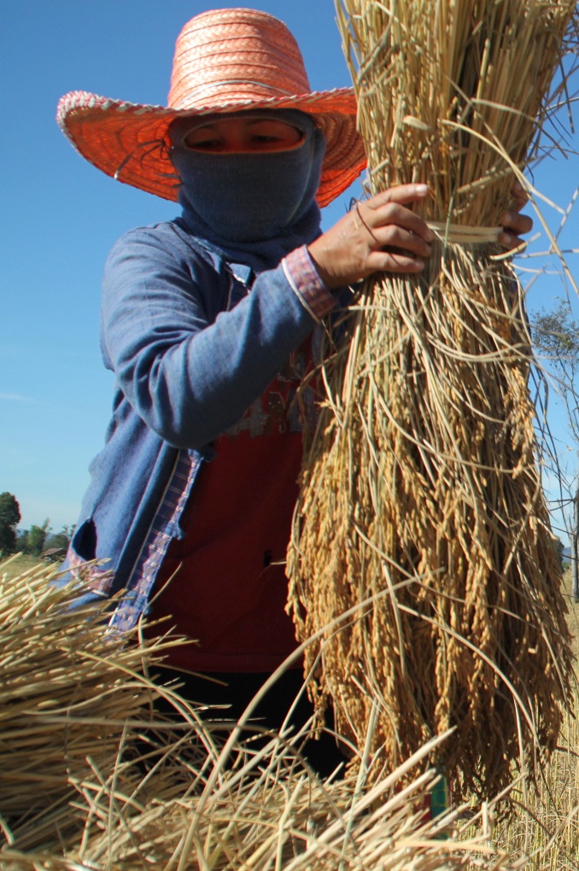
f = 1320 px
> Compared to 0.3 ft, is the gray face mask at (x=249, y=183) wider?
yes
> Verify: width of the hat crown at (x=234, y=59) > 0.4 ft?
yes
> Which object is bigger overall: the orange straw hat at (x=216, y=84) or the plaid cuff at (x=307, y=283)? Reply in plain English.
Setting the orange straw hat at (x=216, y=84) against the plaid cuff at (x=307, y=283), the bigger one is the orange straw hat.
